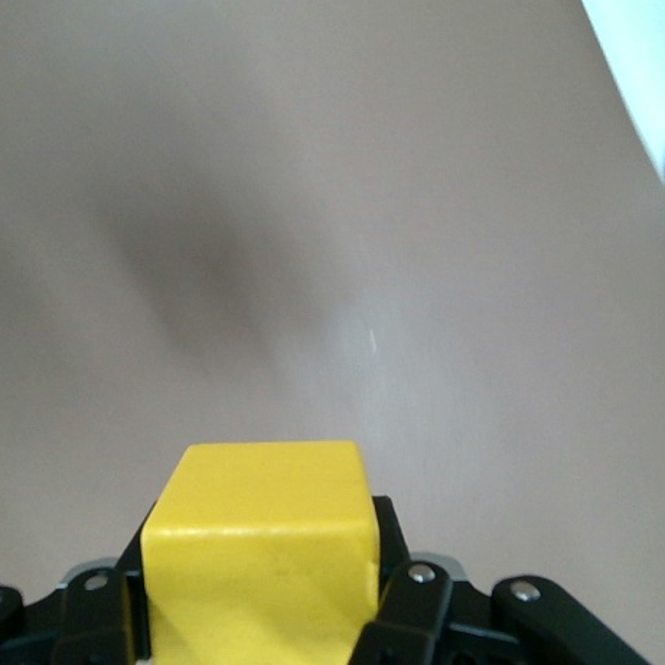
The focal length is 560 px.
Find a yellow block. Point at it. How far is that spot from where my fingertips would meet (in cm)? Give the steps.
Where the fingertips would meet: at (272, 524), depth ≈ 16.4 cm
Yellow block: at (263, 531), depth ≈ 11.9 cm
Forward = object depth − fingertip depth = 11.9 − 16.4 = -4.5 cm
Right of the fingertips ≈ 0.1 cm
Down from the fingertips ≈ -1.5 cm
Total distance = √(forward² + right² + down²) = √((-4.5)² + 0.1² + (-1.5)²) = 4.7 cm
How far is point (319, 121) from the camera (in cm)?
34.6
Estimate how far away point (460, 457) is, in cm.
36.5
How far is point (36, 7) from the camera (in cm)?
33.6
